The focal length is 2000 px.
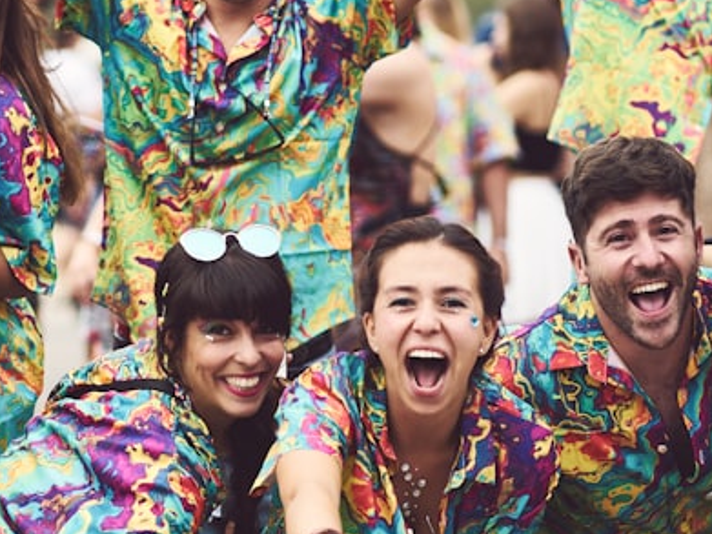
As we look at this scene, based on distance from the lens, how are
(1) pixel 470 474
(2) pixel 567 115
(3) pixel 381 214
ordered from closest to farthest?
(1) pixel 470 474 → (2) pixel 567 115 → (3) pixel 381 214

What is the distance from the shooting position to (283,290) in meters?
4.03

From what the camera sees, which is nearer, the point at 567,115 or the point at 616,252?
the point at 616,252

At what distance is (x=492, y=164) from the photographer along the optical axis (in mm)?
7880

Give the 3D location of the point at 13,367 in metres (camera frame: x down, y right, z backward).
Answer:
(0.22, -0.74, -4.32)

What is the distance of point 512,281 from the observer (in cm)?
764

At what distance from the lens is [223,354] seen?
3958 mm

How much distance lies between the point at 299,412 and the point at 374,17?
3.74 feet

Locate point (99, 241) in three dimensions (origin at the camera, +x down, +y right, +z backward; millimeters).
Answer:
(-78, -793, -6139)

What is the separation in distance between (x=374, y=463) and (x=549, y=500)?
0.47 metres

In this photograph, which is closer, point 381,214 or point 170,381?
point 170,381

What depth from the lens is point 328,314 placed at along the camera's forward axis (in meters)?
4.48

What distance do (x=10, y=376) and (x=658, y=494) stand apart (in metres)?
1.39

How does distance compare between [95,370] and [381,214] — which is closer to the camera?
[95,370]

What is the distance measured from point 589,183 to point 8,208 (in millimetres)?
1229

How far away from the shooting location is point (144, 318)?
441cm

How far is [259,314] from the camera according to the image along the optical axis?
399 cm

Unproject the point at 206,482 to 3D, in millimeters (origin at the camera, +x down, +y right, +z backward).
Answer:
(416, -289, -3872)

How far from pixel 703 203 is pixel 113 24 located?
1.63 m

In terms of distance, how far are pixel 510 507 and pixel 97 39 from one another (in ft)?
4.93

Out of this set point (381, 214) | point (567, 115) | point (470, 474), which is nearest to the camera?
point (470, 474)

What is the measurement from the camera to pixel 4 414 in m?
4.25

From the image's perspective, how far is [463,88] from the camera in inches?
304
